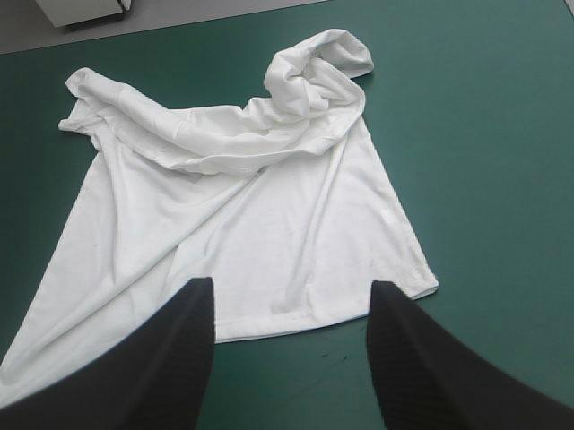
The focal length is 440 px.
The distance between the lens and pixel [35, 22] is 248.5 cm.
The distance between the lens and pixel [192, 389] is 10.0 cm.
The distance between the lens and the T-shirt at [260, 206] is 52.3 cm.
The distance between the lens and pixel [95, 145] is 62.7 cm.
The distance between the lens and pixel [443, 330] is 9.2 cm.
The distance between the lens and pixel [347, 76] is 59.9 cm.
